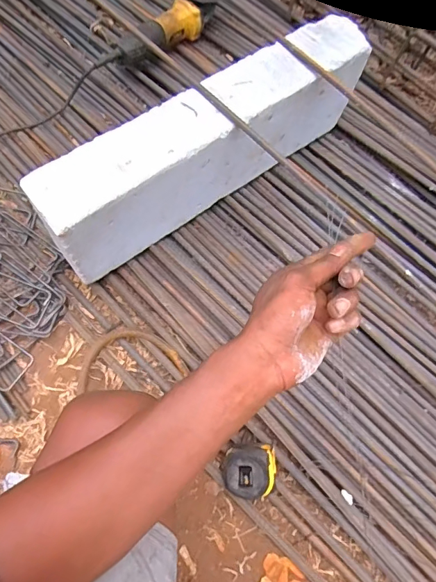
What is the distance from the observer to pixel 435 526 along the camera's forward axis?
0.645 m

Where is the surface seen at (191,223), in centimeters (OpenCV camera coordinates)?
(-5.0, -12.7, 81.3)

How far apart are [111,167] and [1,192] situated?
359mm

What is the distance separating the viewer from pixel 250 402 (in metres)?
0.339

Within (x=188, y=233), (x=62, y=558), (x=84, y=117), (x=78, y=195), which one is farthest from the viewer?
(x=84, y=117)

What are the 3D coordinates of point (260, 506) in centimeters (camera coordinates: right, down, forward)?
(6.5, 33.5, 67.6)

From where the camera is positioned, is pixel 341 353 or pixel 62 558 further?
pixel 341 353

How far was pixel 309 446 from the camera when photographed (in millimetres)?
687

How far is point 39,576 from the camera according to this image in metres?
0.299

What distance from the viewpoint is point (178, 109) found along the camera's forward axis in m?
0.655

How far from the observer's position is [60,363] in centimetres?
73.1

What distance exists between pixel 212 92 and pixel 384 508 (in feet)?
2.255

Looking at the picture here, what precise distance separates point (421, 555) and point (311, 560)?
0.163 meters

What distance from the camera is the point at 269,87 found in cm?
68.2

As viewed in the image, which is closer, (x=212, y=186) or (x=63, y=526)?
(x=63, y=526)

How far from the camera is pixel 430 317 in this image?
82.8cm

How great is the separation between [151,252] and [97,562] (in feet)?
1.766

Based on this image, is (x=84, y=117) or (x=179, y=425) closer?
(x=179, y=425)

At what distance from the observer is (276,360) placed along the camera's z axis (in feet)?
1.114

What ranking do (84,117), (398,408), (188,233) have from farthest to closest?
1. (84,117)
2. (188,233)
3. (398,408)

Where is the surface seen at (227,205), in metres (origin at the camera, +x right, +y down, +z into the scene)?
(0.018, -0.165, 0.837)

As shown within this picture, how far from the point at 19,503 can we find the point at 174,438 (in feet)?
0.392

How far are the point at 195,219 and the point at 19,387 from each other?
42.0 cm
